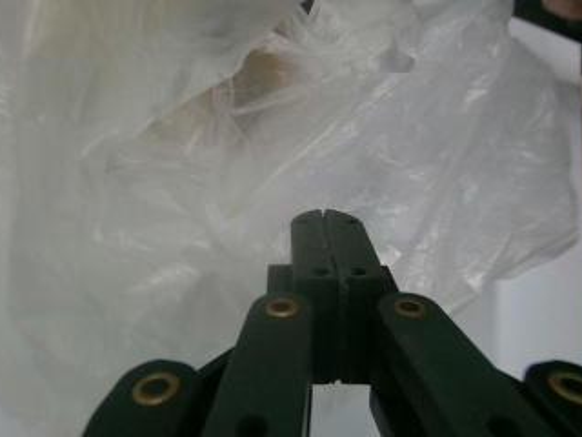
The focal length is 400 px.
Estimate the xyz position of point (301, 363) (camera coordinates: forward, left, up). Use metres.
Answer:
(0.059, -0.001, -0.022)

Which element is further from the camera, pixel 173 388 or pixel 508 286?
pixel 508 286

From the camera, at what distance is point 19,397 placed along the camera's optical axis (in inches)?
4.98

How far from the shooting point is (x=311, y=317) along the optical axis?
0.071m

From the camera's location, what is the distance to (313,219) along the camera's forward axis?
112 millimetres

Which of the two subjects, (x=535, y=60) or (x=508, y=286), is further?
(x=535, y=60)

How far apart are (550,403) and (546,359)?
0.148m

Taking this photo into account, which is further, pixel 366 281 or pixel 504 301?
pixel 504 301

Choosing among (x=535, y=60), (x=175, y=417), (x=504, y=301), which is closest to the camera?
(x=175, y=417)

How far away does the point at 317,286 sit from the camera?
8.0 centimetres

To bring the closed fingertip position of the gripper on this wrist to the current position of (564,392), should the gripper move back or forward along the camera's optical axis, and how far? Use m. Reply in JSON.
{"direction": "back", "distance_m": 0.056}

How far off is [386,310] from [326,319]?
0.046ft

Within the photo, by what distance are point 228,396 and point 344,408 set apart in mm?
92

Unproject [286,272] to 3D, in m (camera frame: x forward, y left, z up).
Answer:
(0.090, 0.001, -0.012)

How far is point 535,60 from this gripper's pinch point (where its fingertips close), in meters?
0.381

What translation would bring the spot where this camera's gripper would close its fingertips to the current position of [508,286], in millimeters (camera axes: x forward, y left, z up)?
(84, -99, -27)

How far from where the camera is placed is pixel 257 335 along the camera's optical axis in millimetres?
65

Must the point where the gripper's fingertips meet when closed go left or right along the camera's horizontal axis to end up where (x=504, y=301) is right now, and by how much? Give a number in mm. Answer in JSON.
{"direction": "right", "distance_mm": 94}

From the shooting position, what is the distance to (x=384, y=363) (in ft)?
0.237

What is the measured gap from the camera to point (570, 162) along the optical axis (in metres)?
0.276

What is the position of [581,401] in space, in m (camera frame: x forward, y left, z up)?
(0.055, -0.040, -0.025)

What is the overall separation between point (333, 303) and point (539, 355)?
5.73 inches

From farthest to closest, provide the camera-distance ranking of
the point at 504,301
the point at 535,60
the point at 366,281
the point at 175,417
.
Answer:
the point at 535,60 > the point at 504,301 > the point at 366,281 > the point at 175,417

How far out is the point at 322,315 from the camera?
0.081 meters

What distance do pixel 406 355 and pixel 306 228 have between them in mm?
48

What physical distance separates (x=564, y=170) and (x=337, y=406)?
0.238 m

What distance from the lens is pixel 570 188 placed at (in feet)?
0.842
